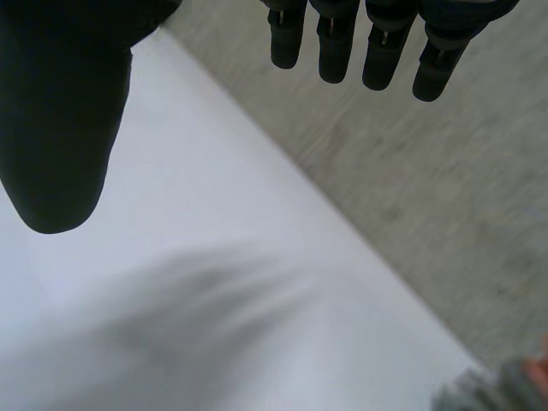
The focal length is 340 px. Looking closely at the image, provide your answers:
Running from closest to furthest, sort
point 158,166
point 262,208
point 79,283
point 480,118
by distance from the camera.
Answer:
point 79,283 → point 158,166 → point 262,208 → point 480,118

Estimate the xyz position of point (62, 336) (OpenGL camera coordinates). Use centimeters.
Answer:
(-10.3, -6.6, -16.5)

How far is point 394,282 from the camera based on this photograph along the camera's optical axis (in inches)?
22.37

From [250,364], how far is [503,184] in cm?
50.2

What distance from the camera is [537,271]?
50.4 cm

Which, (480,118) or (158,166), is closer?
(158,166)

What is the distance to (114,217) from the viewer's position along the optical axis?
24.5 cm

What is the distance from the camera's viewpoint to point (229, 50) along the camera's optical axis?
804 mm

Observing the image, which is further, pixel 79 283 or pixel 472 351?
pixel 472 351

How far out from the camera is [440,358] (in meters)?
0.45

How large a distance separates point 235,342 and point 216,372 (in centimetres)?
2.9

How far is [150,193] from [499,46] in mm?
574

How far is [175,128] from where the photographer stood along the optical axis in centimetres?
43.5

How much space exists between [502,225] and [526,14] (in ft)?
1.06

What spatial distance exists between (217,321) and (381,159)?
1.588 feet

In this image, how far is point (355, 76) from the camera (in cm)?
64.7

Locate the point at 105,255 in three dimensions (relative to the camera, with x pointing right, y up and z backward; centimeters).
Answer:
(-10.6, -3.4, -21.6)

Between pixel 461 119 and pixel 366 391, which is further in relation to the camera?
pixel 461 119

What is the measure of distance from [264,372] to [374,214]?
0.46 meters

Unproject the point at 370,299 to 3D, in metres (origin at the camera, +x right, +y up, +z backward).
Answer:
(0.130, -0.127, -0.441)

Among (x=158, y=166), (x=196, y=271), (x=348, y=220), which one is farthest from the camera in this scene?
(x=348, y=220)

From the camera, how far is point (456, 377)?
441 millimetres

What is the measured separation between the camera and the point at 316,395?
245mm
